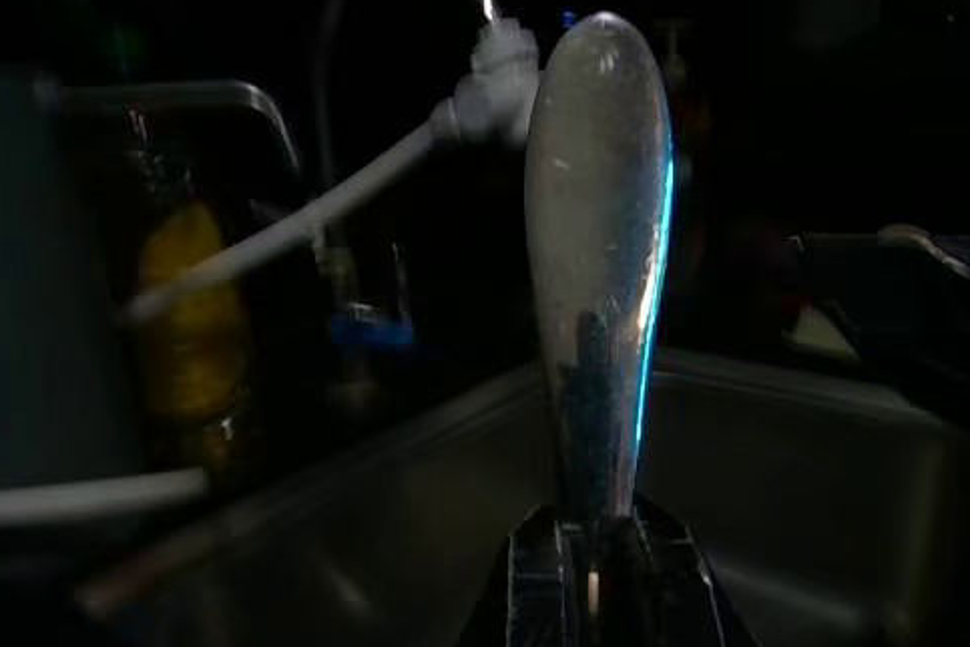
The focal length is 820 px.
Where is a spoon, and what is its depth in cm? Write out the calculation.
Pixel: (595, 260)
Endpoints: (599, 15), (599, 513)
Apparent size = 513 - 15 = 498 px
Physical size ≈ 6.5 cm
Distance from the camera = focal length × physical size / apparent size = 820 × 6.5 / 498 = 10.7 cm
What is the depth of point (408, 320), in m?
0.57
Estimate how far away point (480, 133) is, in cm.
44.9
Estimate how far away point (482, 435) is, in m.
0.63
